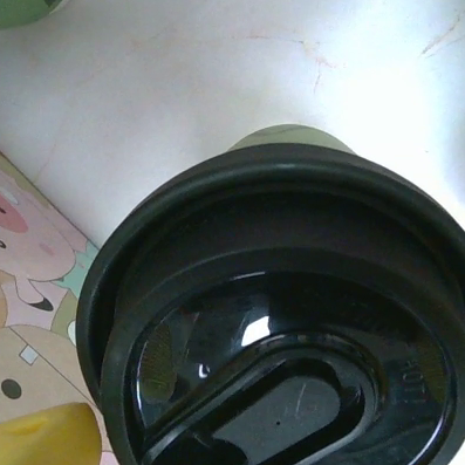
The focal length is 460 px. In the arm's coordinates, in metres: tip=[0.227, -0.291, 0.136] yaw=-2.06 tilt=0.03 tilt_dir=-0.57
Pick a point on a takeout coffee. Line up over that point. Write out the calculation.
Takeout coffee: pixel (288, 350)
Going straight down, the gripper lands at: (290, 426)
Offset right in the image: about 0.000 m
Offset up in the image: about 0.024 m
Image right, in the arm's axes = (cos(yaw), sin(yaw)) = (cos(-2.06), sin(-2.06)) = (-0.470, -0.883)
Image up, in the arm's axes = (-sin(yaw), cos(yaw)) = (0.883, -0.470)
Move = offset right * image right + offset up * image up = 0.000 * (-0.470, -0.883) + 0.024 * (0.883, -0.470) = (0.021, -0.011) m
Target = tip + move = (0.227, -0.291) + (0.021, -0.011) = (0.248, -0.302) m
Length of the move = sqrt(0.021^2 + (-0.011)^2) = 0.024 m
Lined up before the move (within 0.02 m)? 0.024 >= 0.02, so no
